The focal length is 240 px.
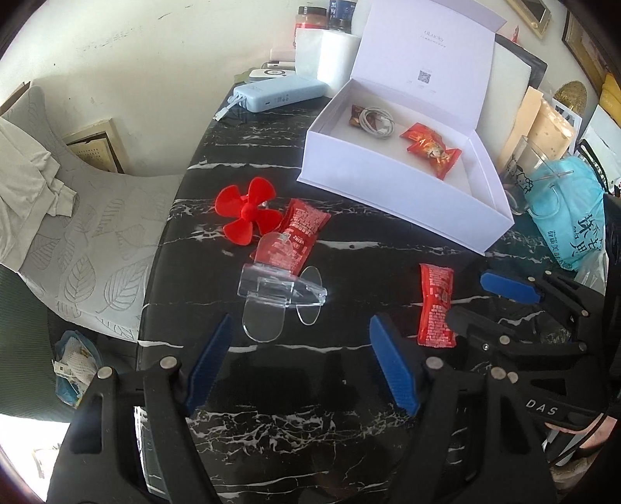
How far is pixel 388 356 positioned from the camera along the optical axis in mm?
88

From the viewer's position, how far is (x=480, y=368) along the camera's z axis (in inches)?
5.80

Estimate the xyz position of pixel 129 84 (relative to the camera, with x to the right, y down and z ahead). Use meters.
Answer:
(-0.478, -0.455, 0.405)

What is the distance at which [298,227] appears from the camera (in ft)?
0.626

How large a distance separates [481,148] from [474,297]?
22.9 cm

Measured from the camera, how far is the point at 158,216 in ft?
1.738

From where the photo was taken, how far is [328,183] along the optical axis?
224 mm

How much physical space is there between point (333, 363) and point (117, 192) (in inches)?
29.43

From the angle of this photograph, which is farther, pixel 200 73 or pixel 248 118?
pixel 200 73

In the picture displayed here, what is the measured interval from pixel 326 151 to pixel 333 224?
65 mm

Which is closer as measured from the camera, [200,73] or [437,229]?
[437,229]

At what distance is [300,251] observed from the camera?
0.185 metres

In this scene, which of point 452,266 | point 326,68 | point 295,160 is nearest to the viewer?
point 452,266

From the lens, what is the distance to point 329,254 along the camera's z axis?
0.192 meters

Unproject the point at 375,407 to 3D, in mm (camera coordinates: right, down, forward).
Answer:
(50, 108, 132)

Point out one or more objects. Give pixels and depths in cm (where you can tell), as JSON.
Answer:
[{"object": "red fan blade", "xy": [248, 215], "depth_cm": 17.7}, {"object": "red packet", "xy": [296, 238], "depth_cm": 18.7}, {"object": "clear plastic stand", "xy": [281, 292]}, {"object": "grey cushion", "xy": [98, 248], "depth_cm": 44.5}]

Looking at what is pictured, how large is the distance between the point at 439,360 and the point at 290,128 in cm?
30.7

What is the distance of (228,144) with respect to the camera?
26.0cm
